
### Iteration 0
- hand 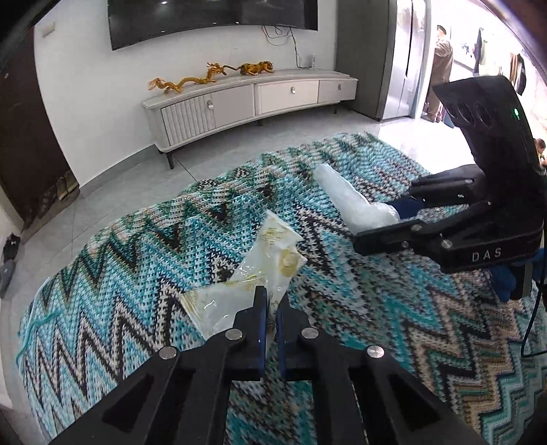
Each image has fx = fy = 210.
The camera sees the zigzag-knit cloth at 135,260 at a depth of 6 in.

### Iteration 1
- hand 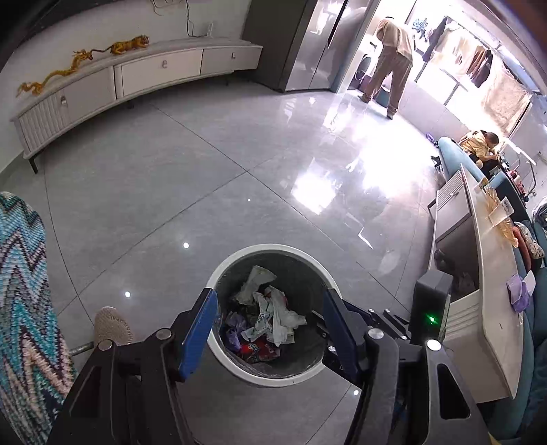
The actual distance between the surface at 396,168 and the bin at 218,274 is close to 60 in.
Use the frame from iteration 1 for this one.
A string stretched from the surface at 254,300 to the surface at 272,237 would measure 12 in.
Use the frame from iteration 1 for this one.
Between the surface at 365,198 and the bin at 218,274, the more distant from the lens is the surface at 365,198.
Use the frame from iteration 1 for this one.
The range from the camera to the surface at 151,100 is 42 in.
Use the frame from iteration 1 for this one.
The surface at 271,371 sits 11 in from the camera.
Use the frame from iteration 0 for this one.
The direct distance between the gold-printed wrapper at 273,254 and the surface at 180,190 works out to 38 in.
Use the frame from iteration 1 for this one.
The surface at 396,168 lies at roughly 53 in from the camera.
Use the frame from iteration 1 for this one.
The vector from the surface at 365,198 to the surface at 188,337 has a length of 42 in.
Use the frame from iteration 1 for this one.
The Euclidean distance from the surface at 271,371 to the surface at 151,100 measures 61 in.
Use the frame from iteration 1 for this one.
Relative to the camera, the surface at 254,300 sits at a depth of 17 in.
